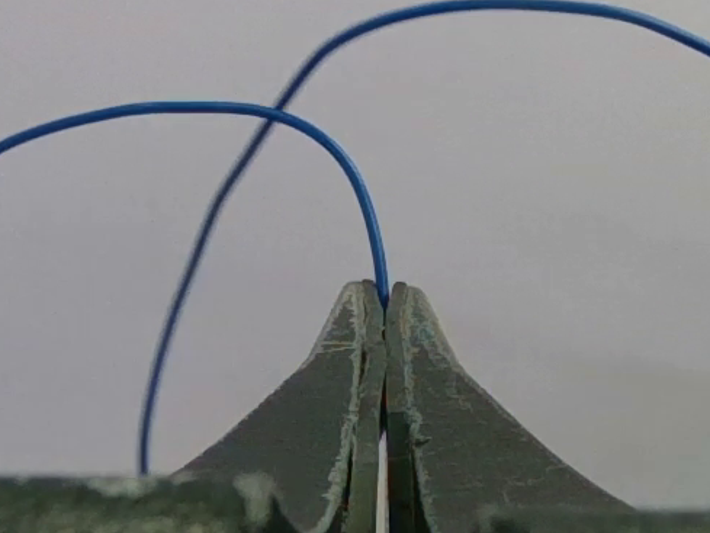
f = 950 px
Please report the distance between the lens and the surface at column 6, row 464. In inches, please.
16.8 in
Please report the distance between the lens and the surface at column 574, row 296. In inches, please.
18.0 in
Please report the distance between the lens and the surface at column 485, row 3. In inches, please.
15.1 in
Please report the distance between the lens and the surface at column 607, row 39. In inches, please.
15.8 in
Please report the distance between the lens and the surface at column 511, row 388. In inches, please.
18.6 in
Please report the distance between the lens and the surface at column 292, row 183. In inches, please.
15.7 in
